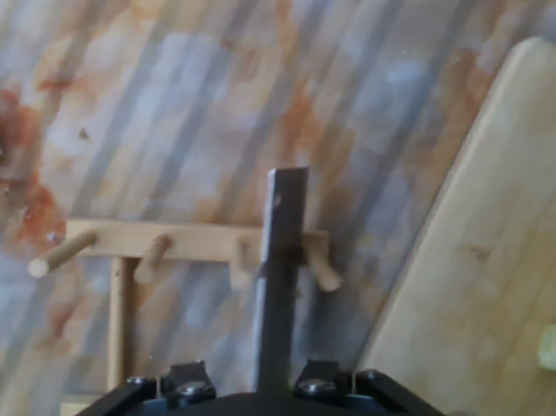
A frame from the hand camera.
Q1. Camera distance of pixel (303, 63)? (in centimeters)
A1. 38.4 cm.

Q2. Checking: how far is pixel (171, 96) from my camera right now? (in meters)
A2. 0.381 m.

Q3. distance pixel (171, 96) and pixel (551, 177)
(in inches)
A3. 9.2 in.

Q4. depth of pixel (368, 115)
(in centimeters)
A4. 39.0 cm.

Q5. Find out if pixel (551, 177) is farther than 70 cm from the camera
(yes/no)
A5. No.

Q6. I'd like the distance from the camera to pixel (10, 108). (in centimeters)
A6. 37.4 cm.

